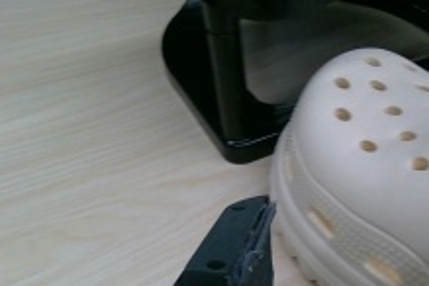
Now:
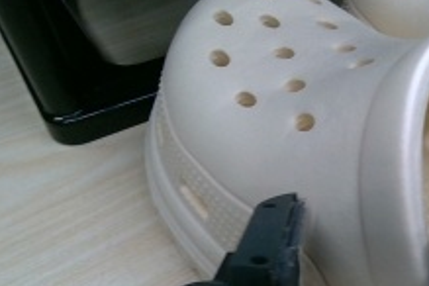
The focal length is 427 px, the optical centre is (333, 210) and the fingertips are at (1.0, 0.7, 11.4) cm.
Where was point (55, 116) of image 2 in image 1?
[229, 140]
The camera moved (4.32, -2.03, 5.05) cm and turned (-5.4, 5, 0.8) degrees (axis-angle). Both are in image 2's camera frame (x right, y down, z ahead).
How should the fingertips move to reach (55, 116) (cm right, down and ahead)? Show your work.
Same point in image 1: (229, 140)
Lens distortion: small
With the camera's turn undone = (229, 140) rotated by (5.4, -5, -0.8) degrees = (185, 97)
Disparity in x = 185 - 55 = 130 px
Pixels from centre = 185 - 333 = -148 px
Depth = (focal length * move right - pixels from centre * move ahead) / disparity = (427 * 4.32 - (-148) * 5.05) / 130 = (1844.64 - (-747.4)) / 130 = 2592.04 / 130 = 19.9 cm
Right of the camera = (x - centre x) * depth / focal length = (55 - 333) * 19.9 / 427 = -13.0 cm
Down from the camera = (y - centre y) * depth / focal length = (116 - 210) * 19.9 / 427 = -4.4 cm
Offset = (right, down, depth) - fingertips = (-13.0, -4.4, 19.9) - (1.0, 0.7, 11.4) = (-14.0, -5.1, 8.5) cm
Between the fingers? no
